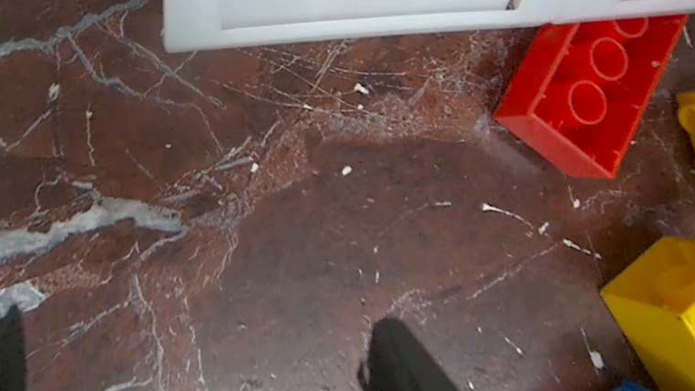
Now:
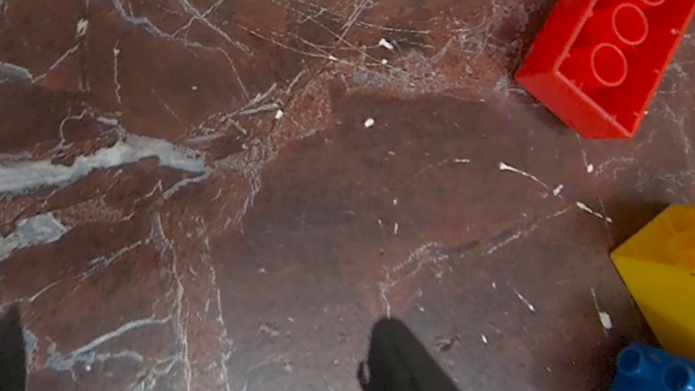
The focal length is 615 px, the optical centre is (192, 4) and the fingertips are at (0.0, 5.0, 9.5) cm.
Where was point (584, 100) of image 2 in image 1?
[562, 141]
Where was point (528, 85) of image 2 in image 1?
[508, 123]
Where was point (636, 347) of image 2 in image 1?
[628, 388]
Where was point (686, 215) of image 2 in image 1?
[676, 249]
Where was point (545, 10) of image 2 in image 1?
[523, 45]
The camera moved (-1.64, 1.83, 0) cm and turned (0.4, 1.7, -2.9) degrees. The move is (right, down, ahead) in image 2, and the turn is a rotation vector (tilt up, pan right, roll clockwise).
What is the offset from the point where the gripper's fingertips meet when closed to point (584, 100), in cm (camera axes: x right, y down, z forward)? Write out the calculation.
Match in image 1: (562, 141)
Lens distortion: small
Without the rotation = (562, 141) rotated by (-0.4, -1.7, 2.9) degrees = (531, 161)
Shift in y = 161 − 100 = 61 px
Pixels from centre = 161 − 4 = 157 px
Depth = (focal length × move down − pixels from centre × move ahead) ÷ shift = (615 × 1.83 − 157 × 0) ÷ 61 = (1125.45 − 0) ÷ 61 = 1125.45 ÷ 61 = 18.4 cm
Right of the camera ≈ 11.7 cm
Down from the camera ≈ 2.7 cm
Offset = (right, down, depth) − fingertips = (11.7, 2.7, 18.4) − (0.0, 5.0, 9.5) = (11.7, -2.3, 8.9) cm
Between the fingers? no
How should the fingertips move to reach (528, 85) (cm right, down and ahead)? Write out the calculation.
Match in image 1: (508, 123)
Lens distortion: small
Without the rotation = (508, 123) rotated by (-0.4, -1.7, 2.9) degrees = (479, 141)
Shift in y = 141 − 85 = 56 px
Pixels from centre = 141 − 4 = 137 px
Depth = (focal length × move down − pixels from centre × move ahead) ÷ shift = (615 × 1.83 − 137 × 0) ÷ 56 = (1125.45 − 0) ÷ 56 = 1125.45 ÷ 56 = 20.1 cm
Right of the camera ≈ 11.0 cm
Down from the camera ≈ 2.5 cm
Offset = (right, down, depth) − fingertips = (11.0, 2.5, 20.1) − (0.0, 5.0, 9.5) = (11.0, -2.5, 10.6) cm
Between the fingers? no
